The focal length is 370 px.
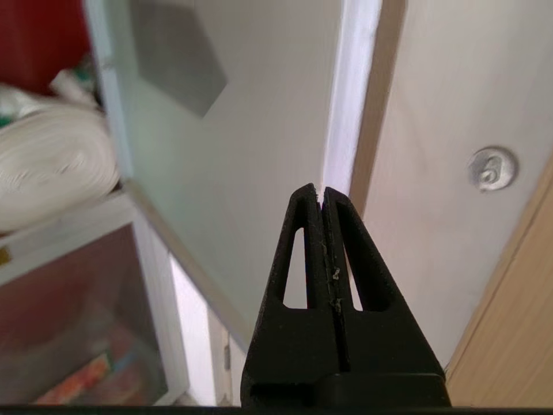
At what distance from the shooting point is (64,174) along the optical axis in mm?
712

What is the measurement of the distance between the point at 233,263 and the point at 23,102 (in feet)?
1.526

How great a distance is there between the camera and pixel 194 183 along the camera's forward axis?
534mm

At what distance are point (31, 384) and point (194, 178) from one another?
64.3 centimetres

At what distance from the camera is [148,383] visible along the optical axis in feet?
3.626

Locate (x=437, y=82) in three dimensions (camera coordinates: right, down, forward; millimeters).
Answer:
(182, -141, 417)

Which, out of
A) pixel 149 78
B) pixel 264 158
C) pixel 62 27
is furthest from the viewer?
pixel 62 27

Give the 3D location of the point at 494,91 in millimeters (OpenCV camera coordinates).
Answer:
(227, -120, 381)

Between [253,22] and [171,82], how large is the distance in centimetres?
19.5

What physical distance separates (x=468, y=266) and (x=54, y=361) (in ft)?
2.797

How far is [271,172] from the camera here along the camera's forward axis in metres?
0.385

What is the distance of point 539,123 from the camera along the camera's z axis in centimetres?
36.4

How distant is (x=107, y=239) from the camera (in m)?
0.809

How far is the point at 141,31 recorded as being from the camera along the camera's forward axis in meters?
0.516

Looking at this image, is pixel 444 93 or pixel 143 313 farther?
pixel 143 313

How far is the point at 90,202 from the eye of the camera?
0.766m

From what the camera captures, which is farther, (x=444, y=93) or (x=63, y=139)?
(x=63, y=139)
